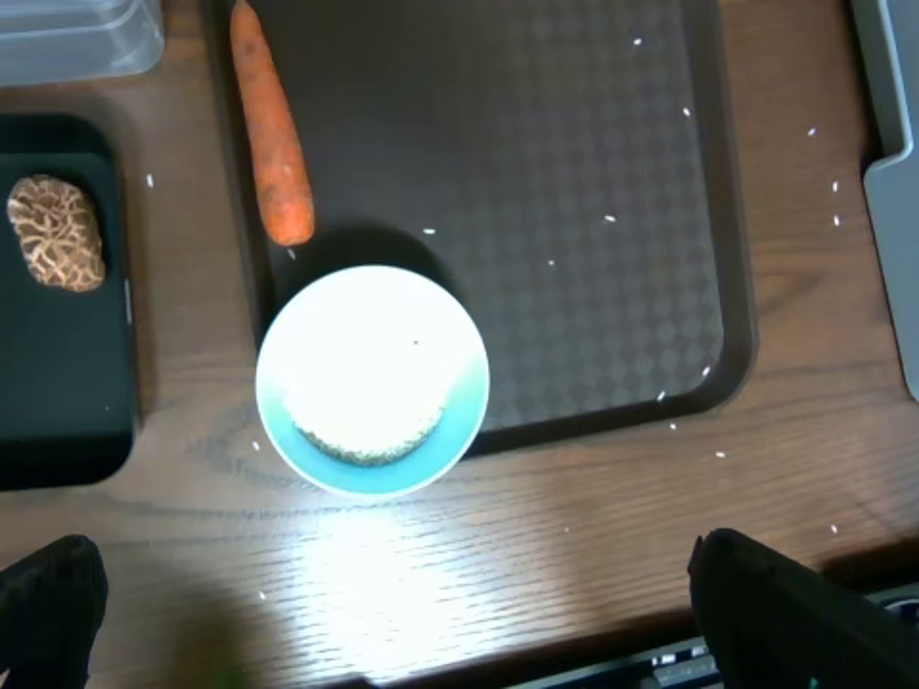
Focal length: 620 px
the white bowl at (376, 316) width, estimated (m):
0.119
